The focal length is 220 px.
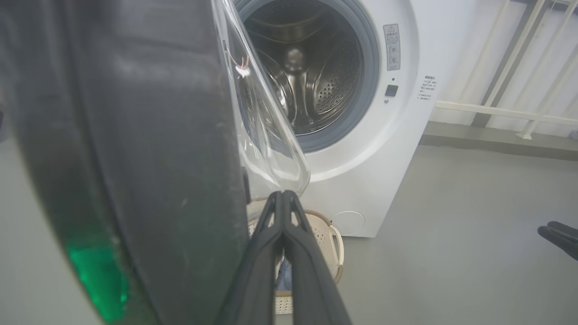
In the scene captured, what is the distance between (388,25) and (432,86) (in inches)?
5.88

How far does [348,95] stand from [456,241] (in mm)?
637

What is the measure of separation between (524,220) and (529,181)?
0.407 meters

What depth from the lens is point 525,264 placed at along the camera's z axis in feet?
2.157

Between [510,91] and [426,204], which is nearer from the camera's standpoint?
[426,204]

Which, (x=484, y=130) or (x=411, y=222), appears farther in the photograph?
(x=484, y=130)

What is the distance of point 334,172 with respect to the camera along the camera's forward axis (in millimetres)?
566

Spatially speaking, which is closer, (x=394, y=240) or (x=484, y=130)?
(x=394, y=240)

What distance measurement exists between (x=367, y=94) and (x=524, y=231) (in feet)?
2.875

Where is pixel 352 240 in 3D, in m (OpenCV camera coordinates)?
(0.205, 0.260, 0.700)

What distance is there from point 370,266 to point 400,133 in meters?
0.386

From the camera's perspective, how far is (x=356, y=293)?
0.560m

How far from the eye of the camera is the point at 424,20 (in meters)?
0.377

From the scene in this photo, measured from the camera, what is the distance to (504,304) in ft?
1.804

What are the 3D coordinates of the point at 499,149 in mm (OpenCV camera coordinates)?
(1328, -55, 1346)

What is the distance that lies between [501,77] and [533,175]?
1.910ft

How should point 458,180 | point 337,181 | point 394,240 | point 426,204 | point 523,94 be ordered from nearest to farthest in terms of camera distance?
point 337,181 → point 394,240 → point 426,204 → point 458,180 → point 523,94

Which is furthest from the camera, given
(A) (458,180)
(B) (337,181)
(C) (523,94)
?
(C) (523,94)

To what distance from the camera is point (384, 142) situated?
20.07 inches

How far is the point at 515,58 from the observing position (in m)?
1.190

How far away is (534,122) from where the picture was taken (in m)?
1.298

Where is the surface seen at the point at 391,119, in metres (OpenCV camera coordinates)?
(0.231, -0.086, 0.496)

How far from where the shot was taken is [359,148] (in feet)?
1.763
